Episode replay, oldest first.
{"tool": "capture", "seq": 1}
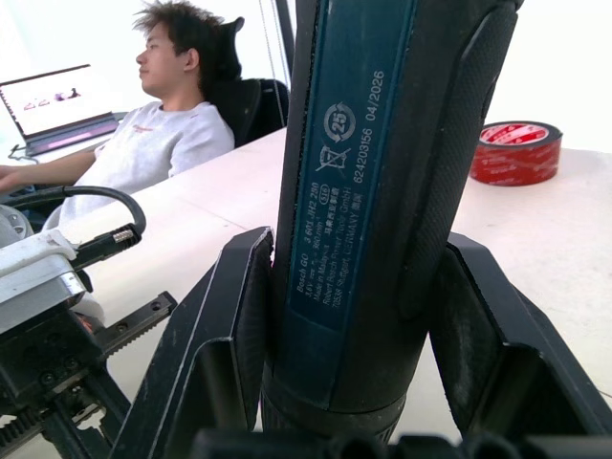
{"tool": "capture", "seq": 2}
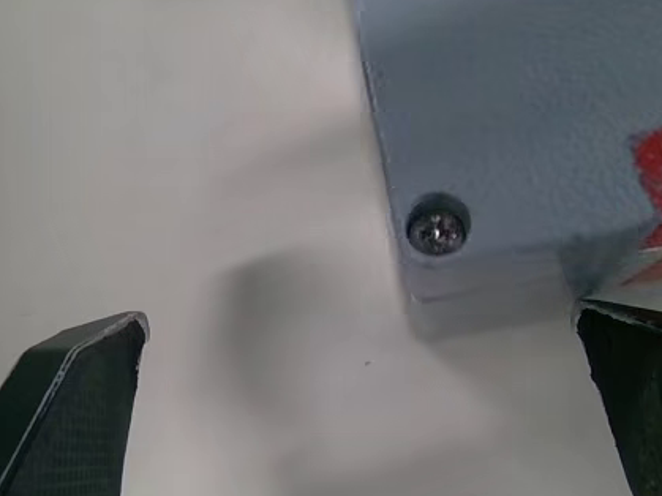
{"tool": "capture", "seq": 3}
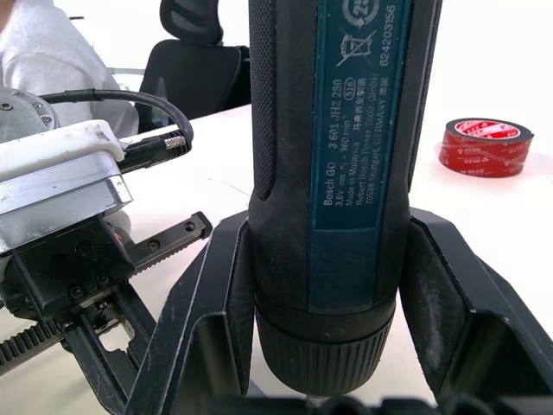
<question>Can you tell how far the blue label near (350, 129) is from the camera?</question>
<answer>2.5 in.</answer>
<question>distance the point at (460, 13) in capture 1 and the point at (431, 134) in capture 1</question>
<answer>0.7 in.</answer>
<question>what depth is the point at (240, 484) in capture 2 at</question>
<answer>4.6 in.</answer>
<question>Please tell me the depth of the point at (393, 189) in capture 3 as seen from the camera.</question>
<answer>2.7 in.</answer>
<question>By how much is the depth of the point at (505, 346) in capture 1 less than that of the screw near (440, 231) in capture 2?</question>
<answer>0.9 in.</answer>
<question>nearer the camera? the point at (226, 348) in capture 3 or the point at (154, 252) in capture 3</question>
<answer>The point at (226, 348) in capture 3.</answer>
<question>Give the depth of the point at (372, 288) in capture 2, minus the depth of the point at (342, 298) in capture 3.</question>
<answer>2.1 in.</answer>
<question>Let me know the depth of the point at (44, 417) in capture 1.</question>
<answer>5.7 in.</answer>
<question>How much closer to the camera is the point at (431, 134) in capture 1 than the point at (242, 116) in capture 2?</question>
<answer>3.5 in.</answer>
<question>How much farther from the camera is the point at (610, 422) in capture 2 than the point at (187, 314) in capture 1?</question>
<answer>1.0 in.</answer>
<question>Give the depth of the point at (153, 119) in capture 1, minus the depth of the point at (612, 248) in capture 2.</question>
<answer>34.1 in.</answer>
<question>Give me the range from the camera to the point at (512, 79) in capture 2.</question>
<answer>3.4 in.</answer>
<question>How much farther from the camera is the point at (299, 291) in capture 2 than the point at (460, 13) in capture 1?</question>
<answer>3.0 in.</answer>
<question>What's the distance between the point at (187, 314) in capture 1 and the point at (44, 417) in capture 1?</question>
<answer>5.1 in.</answer>
